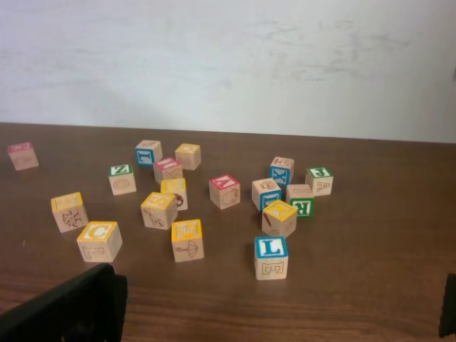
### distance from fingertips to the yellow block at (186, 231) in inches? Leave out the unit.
9.7

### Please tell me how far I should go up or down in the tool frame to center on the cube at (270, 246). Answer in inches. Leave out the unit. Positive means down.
5.0

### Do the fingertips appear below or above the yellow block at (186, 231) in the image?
below

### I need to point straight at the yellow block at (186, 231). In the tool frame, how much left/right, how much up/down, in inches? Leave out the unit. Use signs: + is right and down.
-3.5, 4.8

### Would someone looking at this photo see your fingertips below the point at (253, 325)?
no

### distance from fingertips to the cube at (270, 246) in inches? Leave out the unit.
8.6

